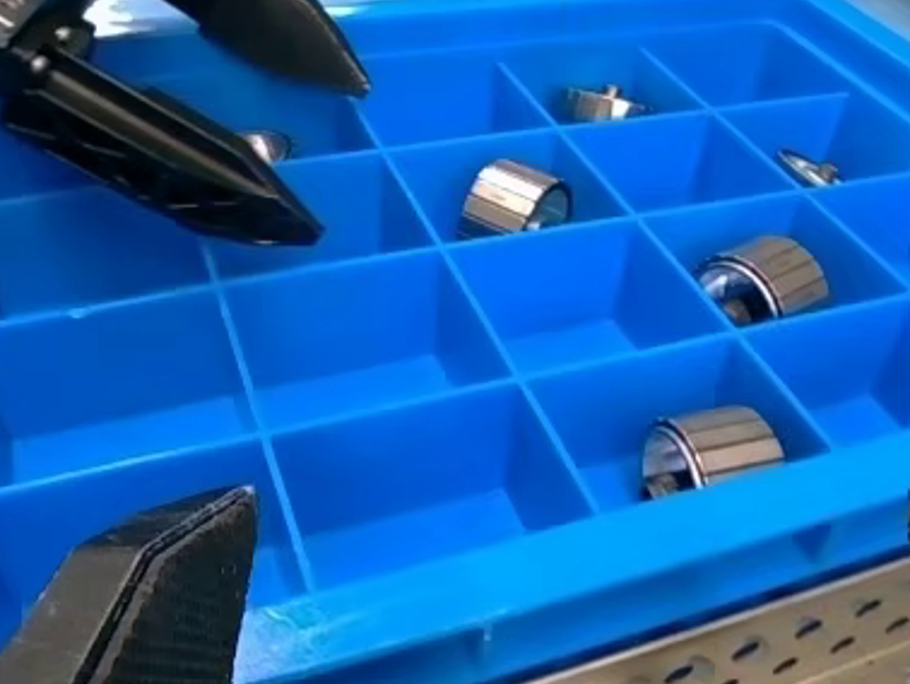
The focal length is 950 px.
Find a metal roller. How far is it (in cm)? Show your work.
Position in the image: (694, 451)
Endpoints: (644, 461), (773, 433)
Span in pixels = sqrt((773 - 644)^2 + (461 - 433)^2) = 132 px
True span ≈ 2.8 cm
Depth = focal length * true span / span in pixels = 950 * 2.8 / 132 = 20.2 cm
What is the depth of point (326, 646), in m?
0.132
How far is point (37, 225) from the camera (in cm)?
23.8
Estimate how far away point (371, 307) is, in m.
0.234
